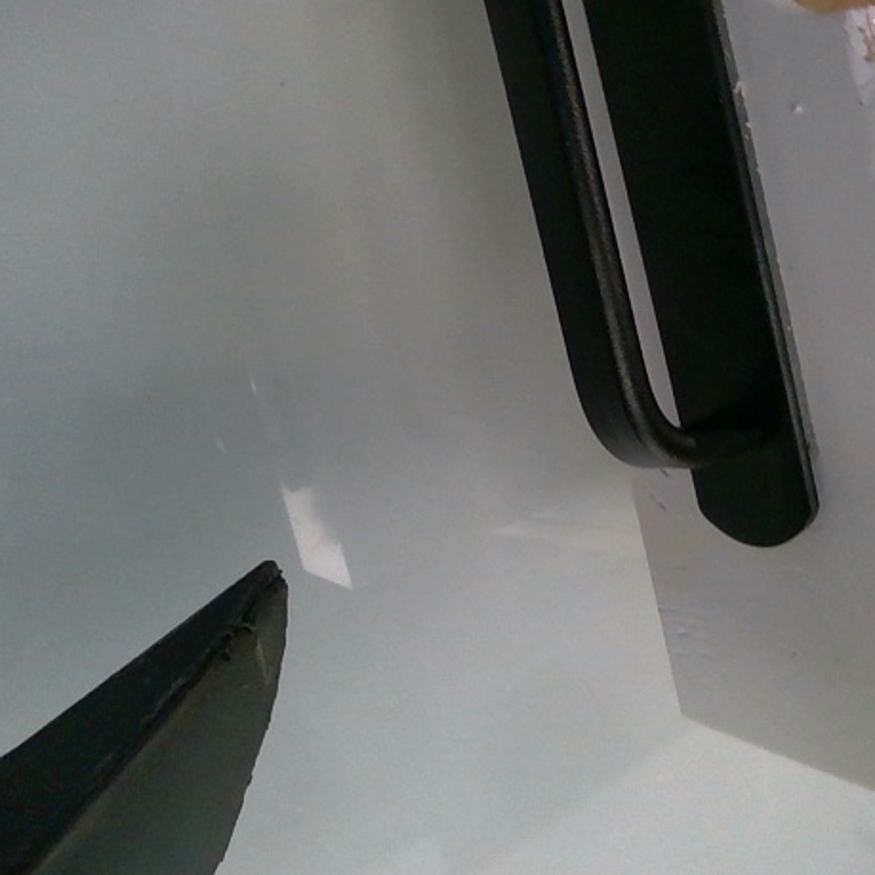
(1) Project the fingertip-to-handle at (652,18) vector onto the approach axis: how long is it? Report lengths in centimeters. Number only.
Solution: 7.4
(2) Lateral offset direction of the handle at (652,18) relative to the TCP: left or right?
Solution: right
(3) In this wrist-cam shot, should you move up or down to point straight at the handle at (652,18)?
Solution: up
